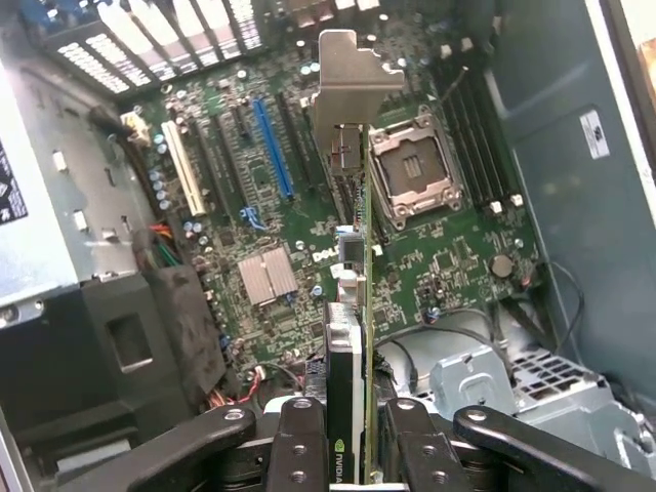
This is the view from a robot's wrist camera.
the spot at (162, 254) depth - 13 in
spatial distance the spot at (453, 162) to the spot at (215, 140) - 9 in
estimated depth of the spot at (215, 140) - 14 in
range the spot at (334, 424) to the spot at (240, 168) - 11 in
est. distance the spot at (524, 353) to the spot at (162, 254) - 14 in
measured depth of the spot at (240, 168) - 15 in
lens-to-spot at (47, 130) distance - 10 in
